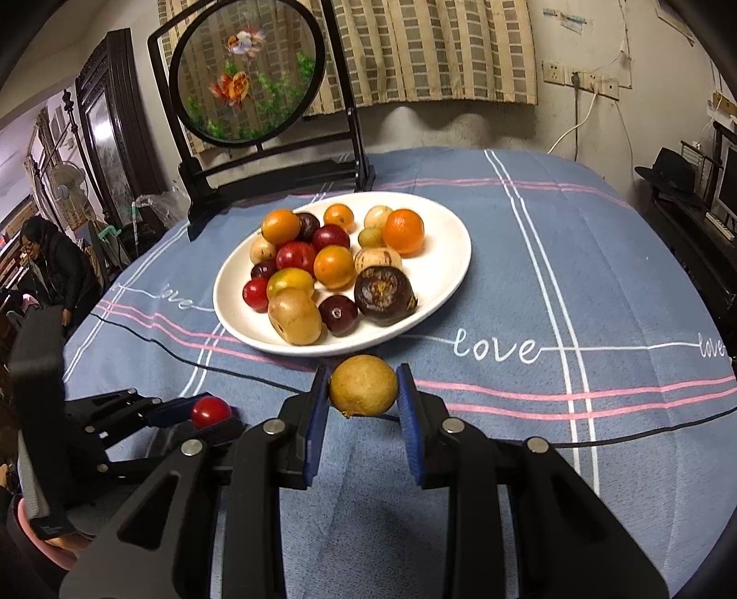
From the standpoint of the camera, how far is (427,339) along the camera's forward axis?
8.19 inches

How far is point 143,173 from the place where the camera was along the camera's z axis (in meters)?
1.057

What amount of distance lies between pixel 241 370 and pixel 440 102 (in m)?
1.024

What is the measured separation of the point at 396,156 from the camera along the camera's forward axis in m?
0.522

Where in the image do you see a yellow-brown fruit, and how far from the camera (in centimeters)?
(363, 384), 10.6 centimeters

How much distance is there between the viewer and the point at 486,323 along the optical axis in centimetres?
20.5

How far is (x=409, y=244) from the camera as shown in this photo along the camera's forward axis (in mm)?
263

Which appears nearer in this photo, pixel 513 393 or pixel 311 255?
pixel 513 393

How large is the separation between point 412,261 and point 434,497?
0.210 metres

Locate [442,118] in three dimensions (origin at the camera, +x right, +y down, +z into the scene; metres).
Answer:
(0.279, -0.654, 0.837)

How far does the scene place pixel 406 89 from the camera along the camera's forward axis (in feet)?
2.413

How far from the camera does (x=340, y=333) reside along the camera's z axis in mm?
211

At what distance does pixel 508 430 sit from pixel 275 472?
0.139 metres

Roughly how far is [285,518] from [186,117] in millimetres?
598

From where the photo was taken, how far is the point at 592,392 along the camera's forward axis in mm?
137

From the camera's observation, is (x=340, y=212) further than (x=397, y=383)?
Yes

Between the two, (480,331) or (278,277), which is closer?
(480,331)

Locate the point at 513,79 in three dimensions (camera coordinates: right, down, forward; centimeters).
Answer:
(45.8, -68.4, 58.1)
